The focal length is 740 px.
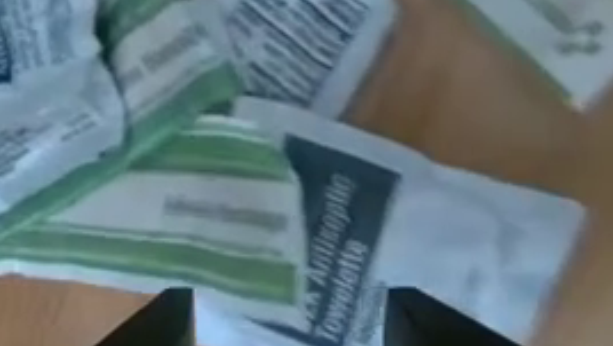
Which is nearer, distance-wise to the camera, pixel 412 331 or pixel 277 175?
pixel 412 331

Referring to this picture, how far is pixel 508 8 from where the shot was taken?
0.374ft

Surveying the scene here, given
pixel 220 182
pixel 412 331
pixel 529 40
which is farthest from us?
pixel 220 182

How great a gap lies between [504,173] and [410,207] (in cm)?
1.6

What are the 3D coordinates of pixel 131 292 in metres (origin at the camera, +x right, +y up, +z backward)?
(-0.036, -0.025, -0.150)

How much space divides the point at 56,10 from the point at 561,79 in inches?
3.53

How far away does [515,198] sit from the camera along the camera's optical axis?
4.73 inches

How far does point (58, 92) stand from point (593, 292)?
0.101 meters

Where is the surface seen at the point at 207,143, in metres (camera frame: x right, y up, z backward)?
(-0.018, 0.005, -0.134)

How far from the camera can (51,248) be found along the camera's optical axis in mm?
151

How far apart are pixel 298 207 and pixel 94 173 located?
42 millimetres

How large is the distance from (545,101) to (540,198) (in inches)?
0.58

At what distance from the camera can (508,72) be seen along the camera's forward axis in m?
0.118

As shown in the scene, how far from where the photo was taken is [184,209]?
138 millimetres

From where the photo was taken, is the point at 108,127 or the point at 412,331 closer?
the point at 412,331

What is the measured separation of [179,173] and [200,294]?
24 mm

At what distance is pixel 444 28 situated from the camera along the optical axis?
0.392ft

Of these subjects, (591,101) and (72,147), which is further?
(72,147)

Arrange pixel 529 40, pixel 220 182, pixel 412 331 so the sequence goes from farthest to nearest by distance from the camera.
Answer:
pixel 220 182 > pixel 529 40 > pixel 412 331

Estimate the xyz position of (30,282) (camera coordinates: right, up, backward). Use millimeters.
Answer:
(-62, -25, -160)

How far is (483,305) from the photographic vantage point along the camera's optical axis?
124 mm

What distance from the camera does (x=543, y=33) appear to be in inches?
4.46

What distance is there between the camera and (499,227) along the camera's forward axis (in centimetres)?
12.1
